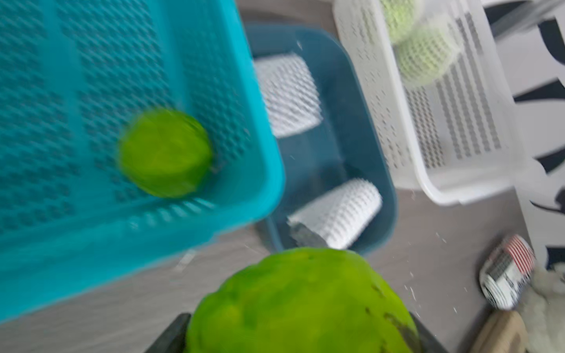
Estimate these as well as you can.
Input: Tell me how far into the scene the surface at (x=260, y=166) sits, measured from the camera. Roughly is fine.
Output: approximately 0.20m
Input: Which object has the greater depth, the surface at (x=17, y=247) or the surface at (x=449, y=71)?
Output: the surface at (x=449, y=71)
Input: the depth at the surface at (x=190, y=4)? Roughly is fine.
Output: approximately 0.24m
